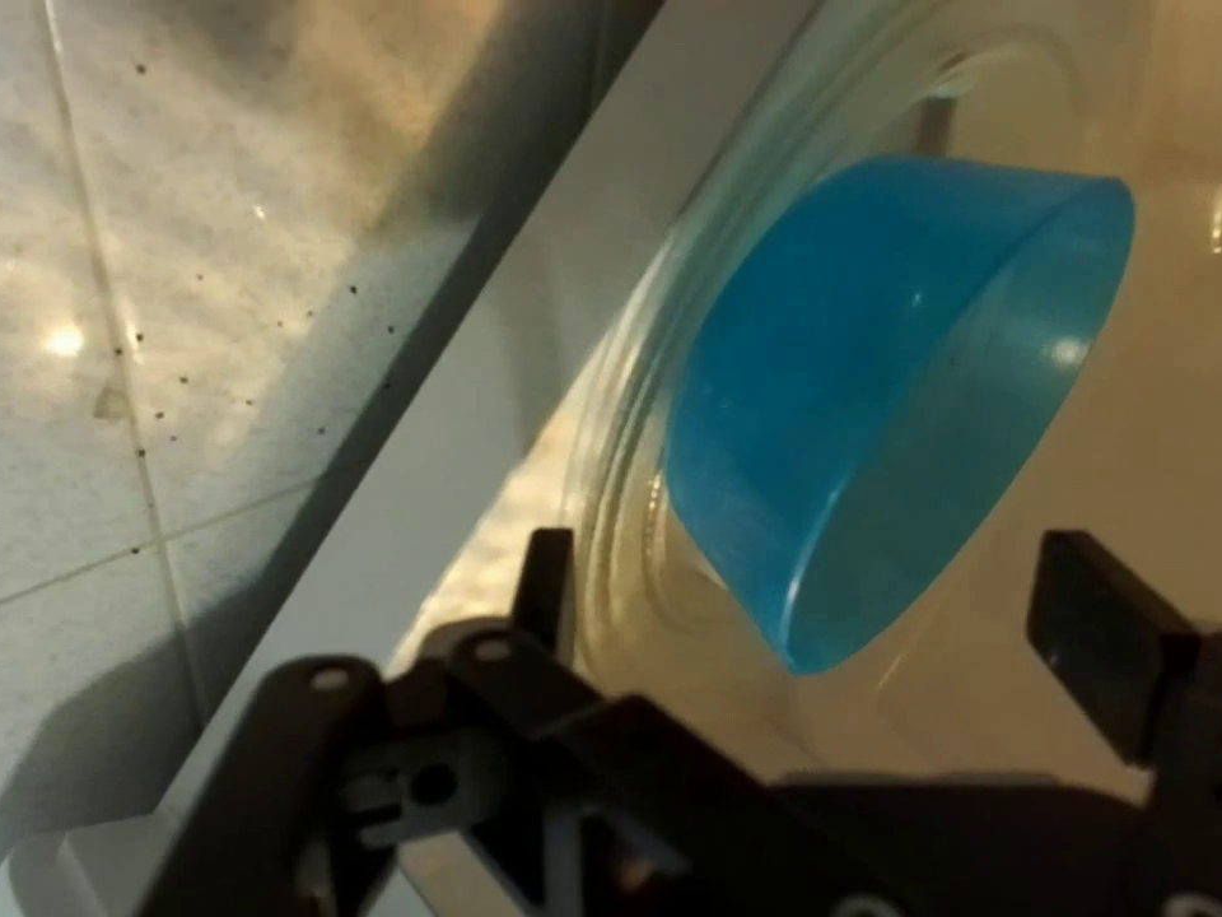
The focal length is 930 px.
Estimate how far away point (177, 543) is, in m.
0.194
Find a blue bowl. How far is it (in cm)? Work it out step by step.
Location: (826, 357)
Endpoints: (721, 578), (1028, 170)
Size in pixels = √((1028 − 721)² + (578 − 170)²) = 511 px
Real size ≈ 9.5 cm
Distance = focal length × real size ÷ size in pixels = 930 × 9.5 ÷ 511 = 17.3 cm
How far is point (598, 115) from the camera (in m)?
0.182
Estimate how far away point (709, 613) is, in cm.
26.8
